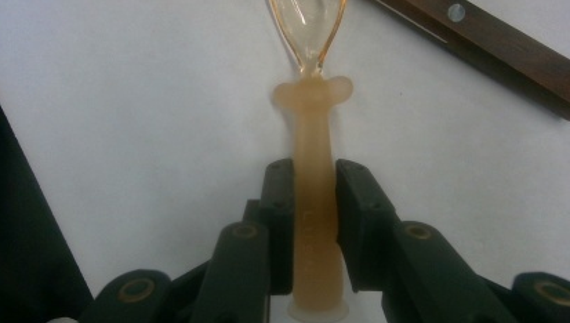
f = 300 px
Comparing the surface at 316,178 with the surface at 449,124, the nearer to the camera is the surface at 316,178.
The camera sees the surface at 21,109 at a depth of 10.5 centimeters.
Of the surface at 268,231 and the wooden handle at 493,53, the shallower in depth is the surface at 268,231.
